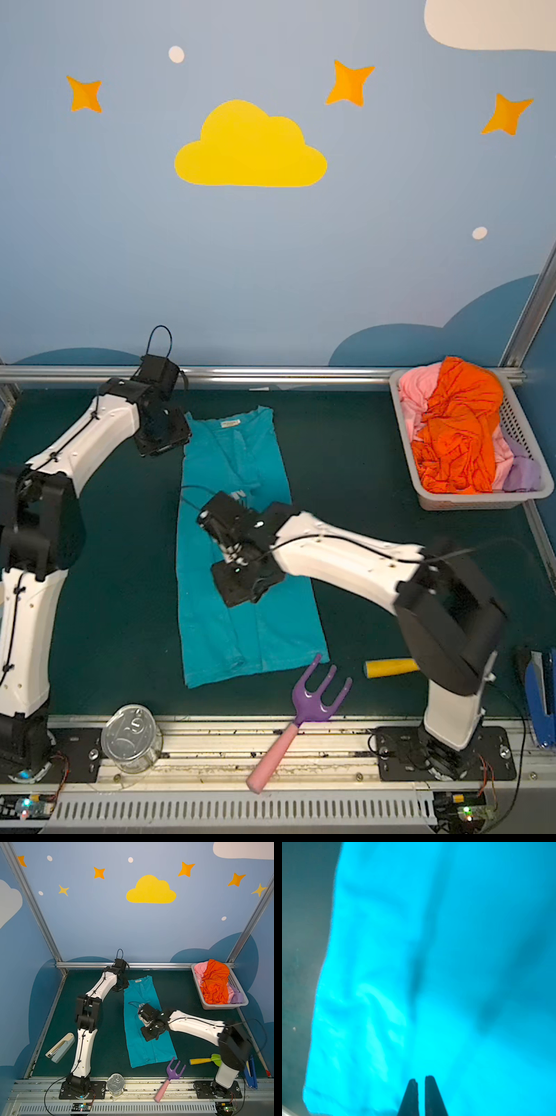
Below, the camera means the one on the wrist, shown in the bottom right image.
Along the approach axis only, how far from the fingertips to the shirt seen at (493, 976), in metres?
0.059
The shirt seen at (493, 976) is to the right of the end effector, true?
Yes.
